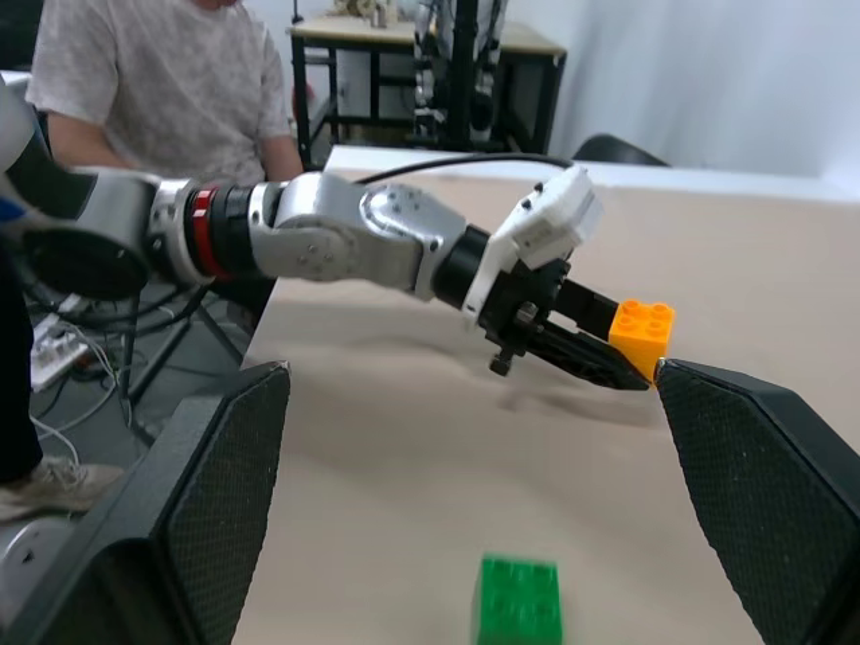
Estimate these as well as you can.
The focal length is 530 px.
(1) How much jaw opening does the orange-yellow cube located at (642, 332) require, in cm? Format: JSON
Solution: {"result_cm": 3.5}
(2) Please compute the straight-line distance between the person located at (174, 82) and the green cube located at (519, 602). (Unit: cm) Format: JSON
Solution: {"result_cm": 105.0}
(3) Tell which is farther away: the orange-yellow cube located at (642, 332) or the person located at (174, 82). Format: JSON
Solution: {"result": "person"}
